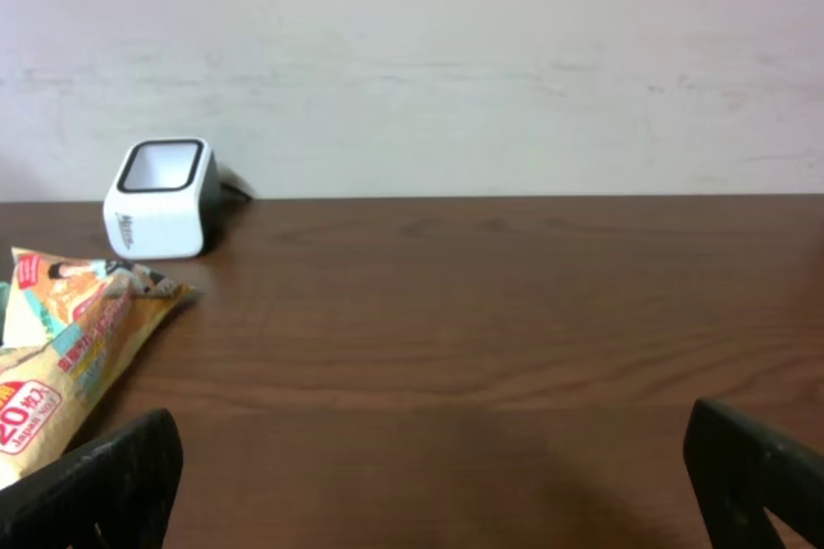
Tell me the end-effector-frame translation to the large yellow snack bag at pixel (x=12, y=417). Left 21.5 cm, then down 10.3 cm, then forward 12.7 cm.
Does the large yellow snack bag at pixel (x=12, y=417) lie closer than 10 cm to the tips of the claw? No.
